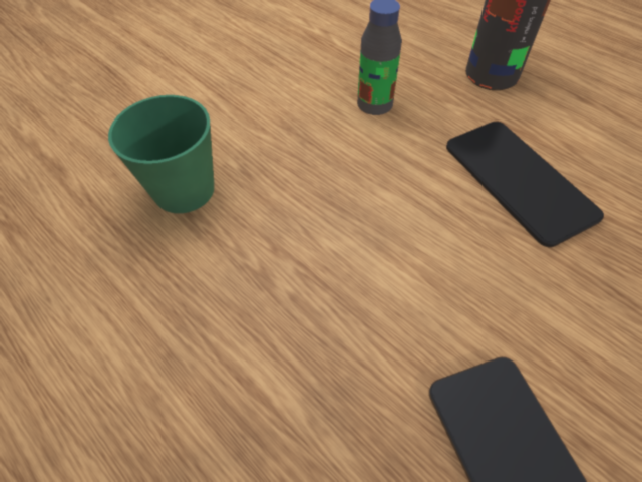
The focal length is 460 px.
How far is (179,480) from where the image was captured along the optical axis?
32.1 centimetres

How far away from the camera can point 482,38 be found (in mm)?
522

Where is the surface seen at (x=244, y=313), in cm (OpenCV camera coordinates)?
(-6.6, 6.3, 39.4)

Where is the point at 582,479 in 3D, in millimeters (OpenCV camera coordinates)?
(178, 162, 310)

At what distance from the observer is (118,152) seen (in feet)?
1.28

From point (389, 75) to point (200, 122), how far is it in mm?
210

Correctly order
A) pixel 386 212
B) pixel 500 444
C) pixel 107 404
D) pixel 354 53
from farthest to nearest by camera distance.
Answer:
pixel 354 53 → pixel 386 212 → pixel 107 404 → pixel 500 444

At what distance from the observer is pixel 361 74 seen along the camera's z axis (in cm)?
50.7

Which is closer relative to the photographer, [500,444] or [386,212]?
[500,444]

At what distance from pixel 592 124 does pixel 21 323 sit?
0.62 metres

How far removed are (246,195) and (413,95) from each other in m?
0.25

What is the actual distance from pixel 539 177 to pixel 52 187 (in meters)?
0.51

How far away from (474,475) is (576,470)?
7.0cm

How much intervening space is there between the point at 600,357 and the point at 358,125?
33.3cm

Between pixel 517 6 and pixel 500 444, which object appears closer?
pixel 500 444

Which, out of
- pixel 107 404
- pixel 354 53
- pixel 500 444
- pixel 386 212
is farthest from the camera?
pixel 354 53

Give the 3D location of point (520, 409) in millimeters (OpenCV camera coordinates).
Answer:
(147, 124, 337)

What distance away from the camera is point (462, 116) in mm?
535

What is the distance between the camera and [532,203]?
1.471ft

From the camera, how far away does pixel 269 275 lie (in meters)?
0.41

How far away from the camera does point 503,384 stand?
348mm

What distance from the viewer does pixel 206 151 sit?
1.353 feet

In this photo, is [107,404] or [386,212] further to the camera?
[386,212]
